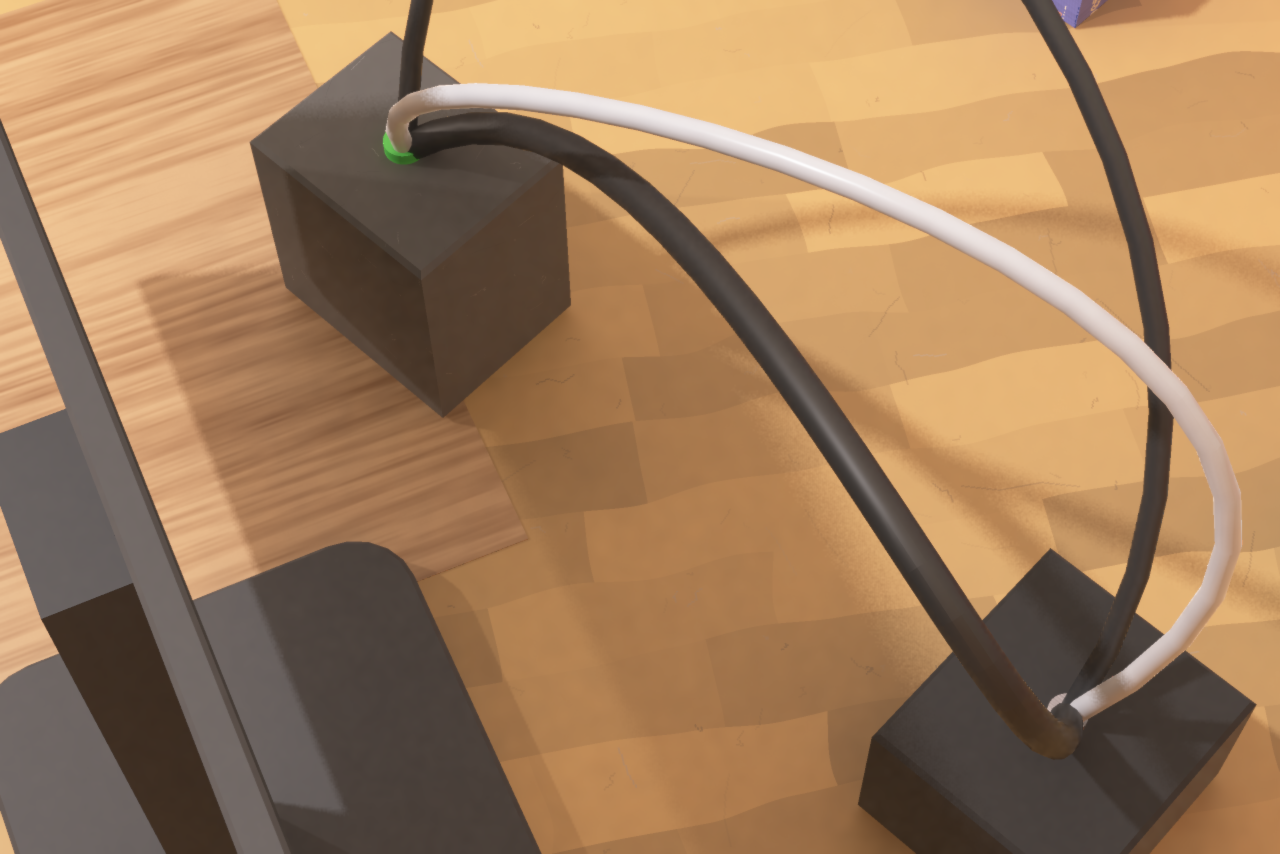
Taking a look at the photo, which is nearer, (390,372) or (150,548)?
(150,548)

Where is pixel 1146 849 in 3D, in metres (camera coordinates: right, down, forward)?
(0.176, 0.147, 0.789)

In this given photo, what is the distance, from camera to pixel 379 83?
865 mm

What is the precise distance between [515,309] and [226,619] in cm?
16.5

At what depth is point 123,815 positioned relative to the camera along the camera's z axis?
811mm

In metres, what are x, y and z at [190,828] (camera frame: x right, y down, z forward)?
(-0.136, 0.121, 0.685)

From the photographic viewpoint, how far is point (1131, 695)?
772 mm

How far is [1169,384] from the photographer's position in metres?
0.632

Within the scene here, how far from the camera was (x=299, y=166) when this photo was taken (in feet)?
2.771

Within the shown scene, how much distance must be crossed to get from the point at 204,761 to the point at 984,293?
603 mm

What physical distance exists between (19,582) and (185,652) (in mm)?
503

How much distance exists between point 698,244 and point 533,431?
0.739 ft

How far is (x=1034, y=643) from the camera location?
78.2cm

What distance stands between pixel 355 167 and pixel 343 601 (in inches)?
6.40

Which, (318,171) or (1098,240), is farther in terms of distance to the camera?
(1098,240)

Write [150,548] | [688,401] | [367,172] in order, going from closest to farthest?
[150,548] → [367,172] → [688,401]

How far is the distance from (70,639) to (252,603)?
28.9 cm

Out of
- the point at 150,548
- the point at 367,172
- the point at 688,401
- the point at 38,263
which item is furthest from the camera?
the point at 688,401

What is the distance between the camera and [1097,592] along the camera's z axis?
792 mm

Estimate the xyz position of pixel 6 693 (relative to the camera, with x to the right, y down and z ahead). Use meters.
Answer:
(-0.233, 0.098, 0.836)

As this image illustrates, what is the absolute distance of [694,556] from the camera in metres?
0.874

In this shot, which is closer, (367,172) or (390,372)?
(367,172)

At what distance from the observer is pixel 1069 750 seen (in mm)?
687
